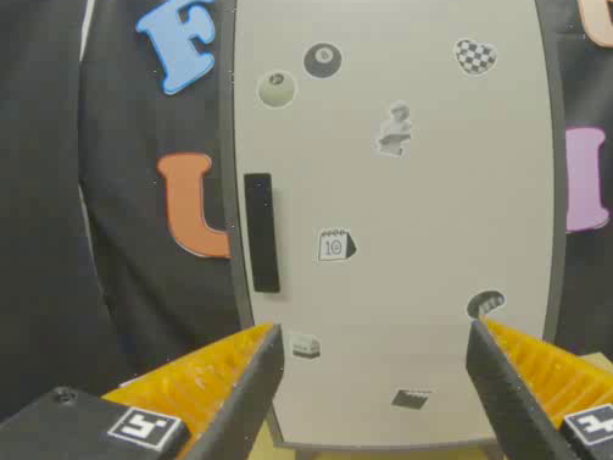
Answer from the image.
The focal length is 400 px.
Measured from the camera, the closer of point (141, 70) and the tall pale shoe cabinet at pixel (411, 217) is the tall pale shoe cabinet at pixel (411, 217).
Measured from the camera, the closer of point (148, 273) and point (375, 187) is point (375, 187).
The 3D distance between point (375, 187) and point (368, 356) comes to 0.238 m.
